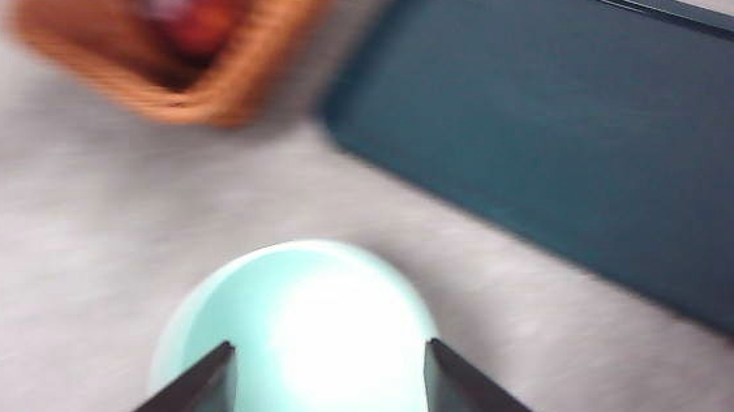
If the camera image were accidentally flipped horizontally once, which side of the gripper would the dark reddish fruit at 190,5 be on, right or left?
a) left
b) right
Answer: b) right
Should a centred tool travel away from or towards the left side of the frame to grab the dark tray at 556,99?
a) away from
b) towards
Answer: a) away from
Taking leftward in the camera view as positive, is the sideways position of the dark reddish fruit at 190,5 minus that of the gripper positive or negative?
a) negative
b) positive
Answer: b) positive
